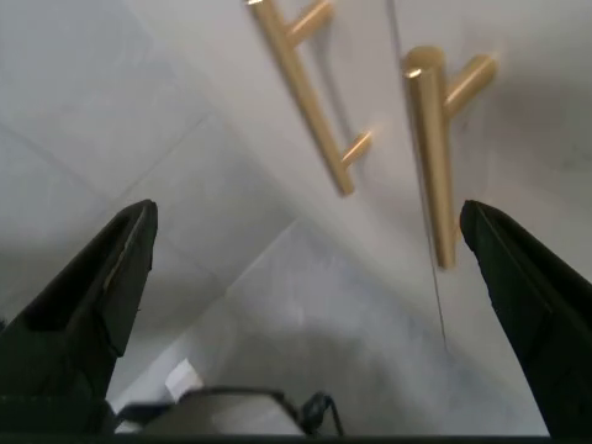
checking depth order, the spot at x=156, y=296 or the spot at x=64, y=27 nearer the camera?
Answer:
spot at x=64, y=27
The spot at x=84, y=109 from the spot at x=52, y=210, distance? I need it in cm. Round it. Leave out the unit.
Answer:
17
depth of the spot at x=52, y=210
I need it in cm. Round it. Leave out the unit.
Answer:
61
The spot at x=84, y=109 — depth? I need it in cm. Round it. Leave out the unit.
Answer:
55
Quick one: depth of the spot at x=361, y=405? I need it in cm. Round it. Leave out the unit.
Answer:
74
